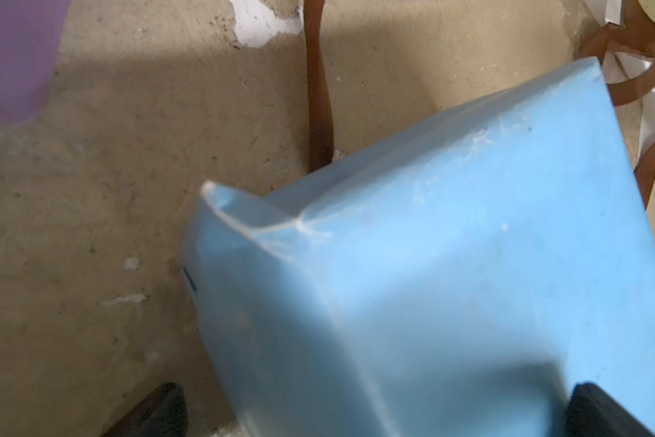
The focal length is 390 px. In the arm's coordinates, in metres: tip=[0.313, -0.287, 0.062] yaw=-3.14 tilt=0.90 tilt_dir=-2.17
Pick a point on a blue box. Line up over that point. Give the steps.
Blue box: at (431, 263)
Where the gripper would land: (382, 407)
Error right in the image ≈ -0.007 m (as if seen from straight overhead; perspective puts the point's pixel right of the landing spot)
Error up in the image ≈ 0.031 m
Image right, in the arm's axes = (cos(yaw), sin(yaw)) = (cos(-3.14), sin(-3.14)) = (-1.000, -0.002)
Image up, in the arm's axes = (-sin(yaw), cos(yaw)) = (0.002, -1.000)
Move = error right × image right + error up × image up = -0.007 × (-1.000, -0.002) + 0.031 × (0.002, -1.000) = (0.007, -0.031) m
Target = tip + move = (0.313, -0.287) + (0.007, -0.031) = (0.320, -0.318) m
Length of the move = √(0.007² + (-0.031)²) = 0.032 m
Lined up to begin with (within 0.02 m)? 0.032 ≥ 0.02, so no
